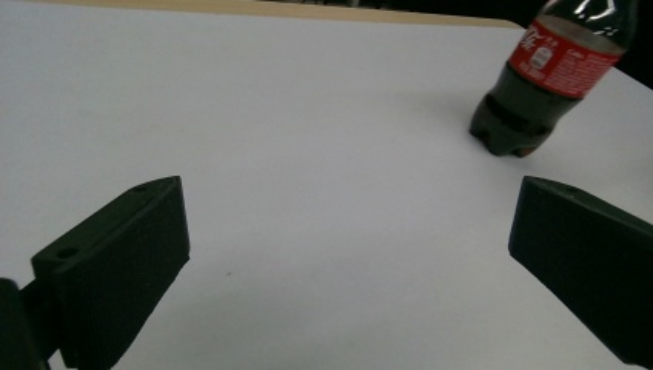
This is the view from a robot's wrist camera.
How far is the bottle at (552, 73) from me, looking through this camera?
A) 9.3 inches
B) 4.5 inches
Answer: A) 9.3 inches
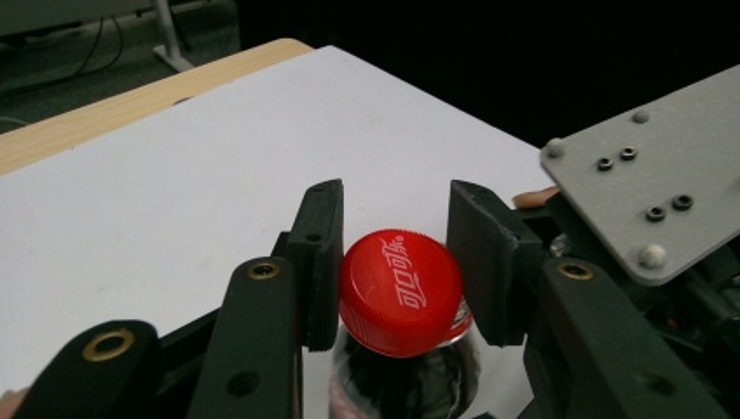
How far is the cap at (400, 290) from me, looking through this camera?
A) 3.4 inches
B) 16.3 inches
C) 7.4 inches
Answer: A) 3.4 inches
